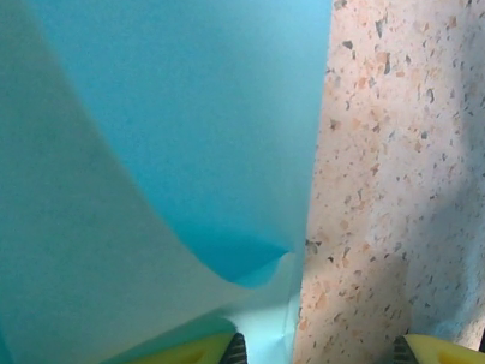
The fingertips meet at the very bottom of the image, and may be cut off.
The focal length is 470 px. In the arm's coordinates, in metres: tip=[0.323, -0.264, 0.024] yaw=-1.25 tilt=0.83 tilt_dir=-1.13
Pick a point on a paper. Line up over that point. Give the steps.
Paper: pixel (144, 114)
Going straight down, the gripper lands at: (279, 330)
Offset right in the image ≈ -0.023 m
Offset up in the image ≈ 0.052 m
Image right, in the arm's axes = (cos(yaw), sin(yaw)) = (cos(-1.25), sin(-1.25)) = (0.315, -0.949)
Image up, in the arm's axes = (-sin(yaw), cos(yaw)) = (0.949, 0.315)
Move = offset right × image right + offset up × image up = -0.023 × (0.315, -0.949) + 0.052 × (0.949, 0.315) = (0.042, 0.038) m
Target = tip + move = (0.323, -0.264) + (0.042, 0.038) = (0.365, -0.226) m
Distance to move = √(0.042² + 0.038²) = 0.057 m
Already lined up (within 0.02 m)? 0.057 ≥ 0.02, so no
